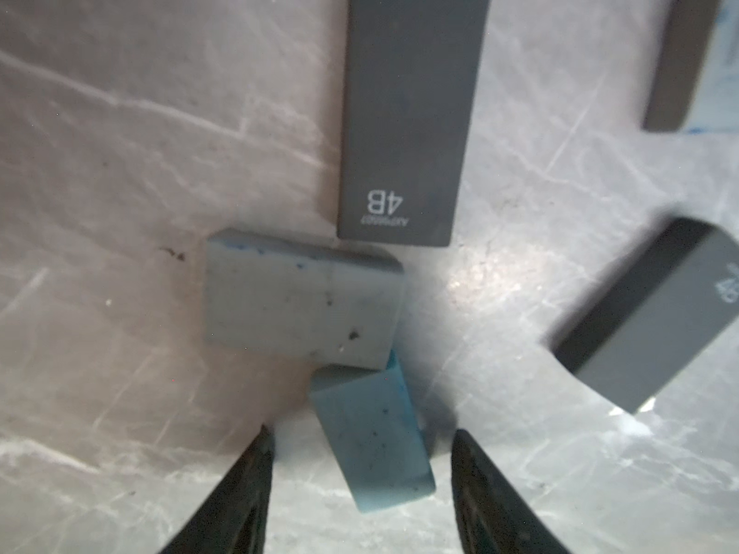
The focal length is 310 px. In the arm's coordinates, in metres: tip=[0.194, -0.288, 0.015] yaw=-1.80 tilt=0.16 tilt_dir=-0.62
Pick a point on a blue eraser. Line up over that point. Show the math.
Blue eraser: at (373, 445)
Spot straight below the gripper: (365, 447)
Offset right in the picture ≈ 0.002 m
Offset up in the picture ≈ 0.009 m
Picture right, in the arm's axes = (cos(yaw), sin(yaw)) = (cos(-1.80), sin(-1.80)) = (-0.227, -0.974)
Picture up, in the arm's axes = (-sin(yaw), cos(yaw)) = (0.974, -0.227)
Move = offset right · picture right + offset up · picture up = 0.002 · (-0.227, -0.974) + 0.009 · (0.974, -0.227) = (0.008, -0.004) m
Target = tip + move = (0.194, -0.288) + (0.008, -0.004) = (0.202, -0.292) m
Distance to move = √(0.008² + (-0.004)²) = 0.009 m
Lined up already (within 0.02 m)? 0.009 < 0.02, so yes
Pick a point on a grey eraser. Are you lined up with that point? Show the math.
Grey eraser: at (300, 301)
Spot straight below the gripper: (365, 447)
Offset right in the picture ≈ -0.015 m
Offset up in the picture ≈ 0.050 m
Picture right, in the arm's axes = (cos(yaw), sin(yaw)) = (cos(-1.80), sin(-1.80)) = (-0.227, -0.974)
Picture up, in the arm's axes = (-sin(yaw), cos(yaw)) = (0.974, -0.227)
Move = offset right · picture right + offset up · picture up = -0.015 · (-0.227, -0.974) + 0.050 · (0.974, -0.227) = (0.052, 0.003) m
Target = tip + move = (0.194, -0.288) + (0.052, 0.003) = (0.246, -0.285) m
Distance to move = √(0.052² + 0.003²) = 0.052 m
Lined up (within 0.02 m)? 0.052 ≥ 0.02, so no
